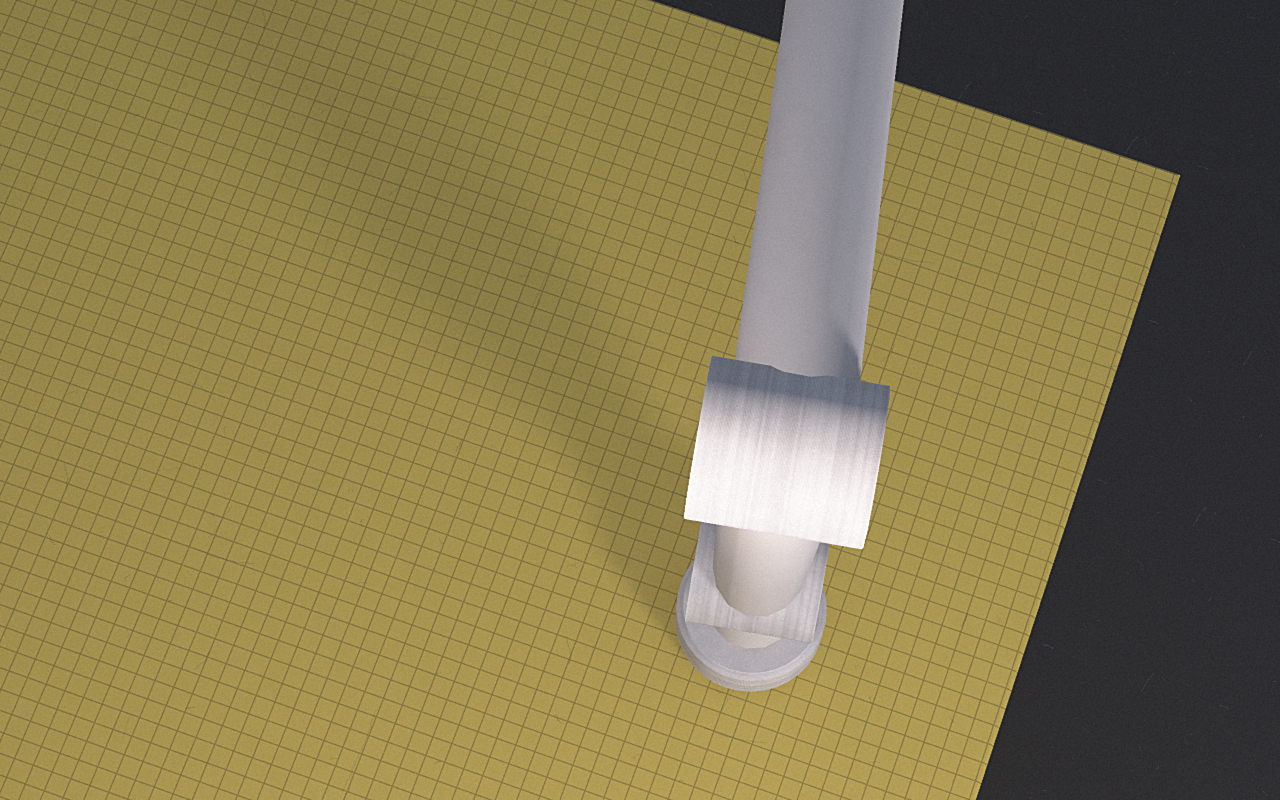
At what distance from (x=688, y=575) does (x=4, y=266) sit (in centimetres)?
48.3

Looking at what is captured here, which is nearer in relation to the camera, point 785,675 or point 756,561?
point 756,561

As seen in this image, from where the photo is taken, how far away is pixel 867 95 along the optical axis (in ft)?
4.866

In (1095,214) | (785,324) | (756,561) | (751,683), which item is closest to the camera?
(785,324)

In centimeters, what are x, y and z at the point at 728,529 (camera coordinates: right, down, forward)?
(4.2, 6.1, 157.5)

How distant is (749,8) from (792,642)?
3.424 feet

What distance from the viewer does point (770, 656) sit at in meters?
2.021

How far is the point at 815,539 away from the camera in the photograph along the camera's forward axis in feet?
4.566

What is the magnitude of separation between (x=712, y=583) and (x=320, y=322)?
1.133 ft

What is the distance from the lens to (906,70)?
9.608ft

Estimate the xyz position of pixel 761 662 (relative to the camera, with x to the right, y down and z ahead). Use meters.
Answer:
(0.073, 0.158, 2.019)

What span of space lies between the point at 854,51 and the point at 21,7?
86.2 centimetres

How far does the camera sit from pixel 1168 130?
2915 mm

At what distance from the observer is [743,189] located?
215.7 cm

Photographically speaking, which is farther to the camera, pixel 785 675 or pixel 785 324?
pixel 785 675

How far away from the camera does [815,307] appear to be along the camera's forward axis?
1411 millimetres

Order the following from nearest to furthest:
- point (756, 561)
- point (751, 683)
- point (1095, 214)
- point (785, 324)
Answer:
1. point (785, 324)
2. point (756, 561)
3. point (751, 683)
4. point (1095, 214)

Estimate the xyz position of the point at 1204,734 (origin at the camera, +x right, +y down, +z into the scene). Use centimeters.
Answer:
(46.2, 27.4, 274.2)

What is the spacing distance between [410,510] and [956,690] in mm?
355

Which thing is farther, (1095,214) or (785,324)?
(1095,214)

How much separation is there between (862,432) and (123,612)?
2.658 ft

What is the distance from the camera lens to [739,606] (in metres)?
1.905

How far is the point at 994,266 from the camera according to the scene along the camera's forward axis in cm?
214.3
